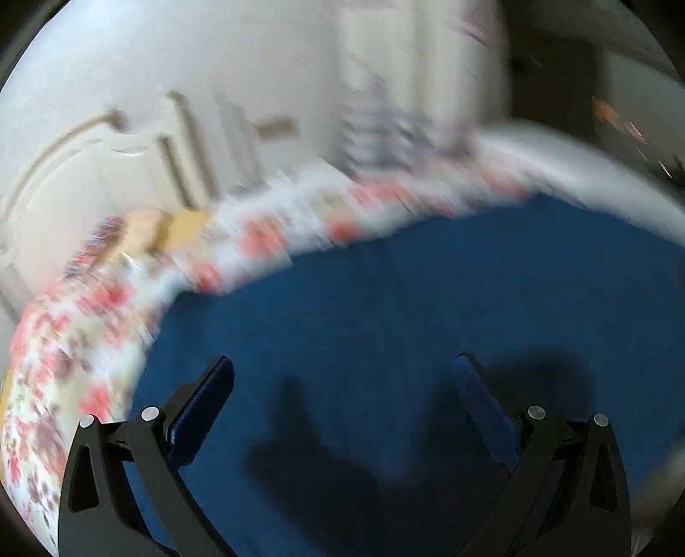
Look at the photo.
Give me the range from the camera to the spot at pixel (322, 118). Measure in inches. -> 38.5 in.
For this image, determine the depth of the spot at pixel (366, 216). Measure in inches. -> 16.8 in.
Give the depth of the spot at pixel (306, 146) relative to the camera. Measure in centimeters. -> 103.6 cm.
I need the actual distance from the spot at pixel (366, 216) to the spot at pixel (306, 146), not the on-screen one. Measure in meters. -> 0.804 m.
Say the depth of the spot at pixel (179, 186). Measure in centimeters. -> 88.7 cm.
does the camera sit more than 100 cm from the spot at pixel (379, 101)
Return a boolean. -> False
